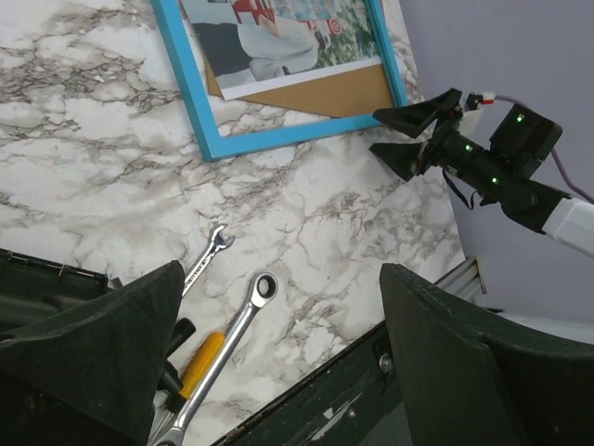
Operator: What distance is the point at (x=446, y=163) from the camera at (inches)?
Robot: Approximately 21.3 inches.
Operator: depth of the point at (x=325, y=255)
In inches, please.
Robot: Its depth is about 20.9 inches.
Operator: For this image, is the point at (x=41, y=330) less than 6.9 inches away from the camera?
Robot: Yes
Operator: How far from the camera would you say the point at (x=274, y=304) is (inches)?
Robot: Its depth is about 18.2 inches.
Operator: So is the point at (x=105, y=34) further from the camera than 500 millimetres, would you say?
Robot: No
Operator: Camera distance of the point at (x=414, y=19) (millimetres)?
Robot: It's 773 millimetres away.
